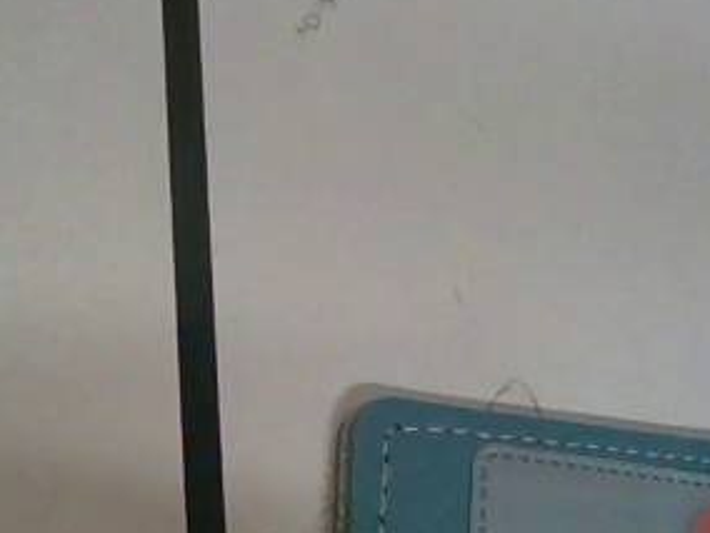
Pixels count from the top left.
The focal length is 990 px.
point (x=161, y=356) further than 5 cm from cam
A: Yes
B: No
A
How far away does point (x=136, y=168) sit from the point where this was shot?
A: 10 cm
B: 14 cm
C: 21 cm
A
What's the as-the-crow-flies distance from point (x=526, y=356) to point (x=8, y=456)?
A: 6 cm
B: 3 cm
A
Relative to the camera, is point (x=653, y=421) nearer than point (x=48, y=161)?
A: Yes
B: No
B
am i right that point (x=526, y=356) is further from camera than point (x=8, y=456)
A: Yes
B: No
A
How far do you reckon point (x=161, y=356) is from point (x=48, y=161)? No need to be exact.
2 cm
What depth does the camera see point (x=136, y=301) at?
A: 17 cm
B: 9 cm
B
